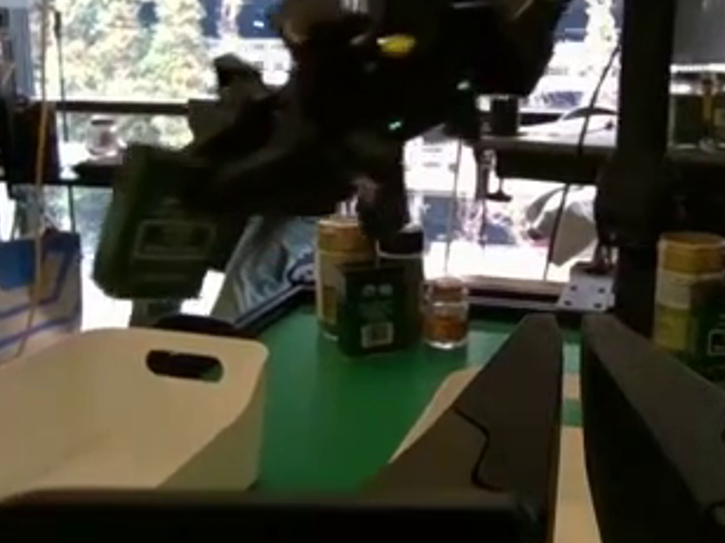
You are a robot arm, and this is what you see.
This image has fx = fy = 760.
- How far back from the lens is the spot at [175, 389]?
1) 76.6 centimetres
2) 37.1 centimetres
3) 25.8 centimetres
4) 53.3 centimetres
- 4
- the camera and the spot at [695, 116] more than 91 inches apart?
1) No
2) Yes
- 1
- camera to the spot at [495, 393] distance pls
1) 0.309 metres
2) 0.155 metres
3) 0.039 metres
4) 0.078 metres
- 4
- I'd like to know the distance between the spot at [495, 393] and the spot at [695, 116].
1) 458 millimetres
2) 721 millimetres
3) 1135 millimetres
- 3
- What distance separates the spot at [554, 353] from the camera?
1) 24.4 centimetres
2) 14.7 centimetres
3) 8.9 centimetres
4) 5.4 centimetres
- 3
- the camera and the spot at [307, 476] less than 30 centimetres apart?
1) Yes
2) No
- 2
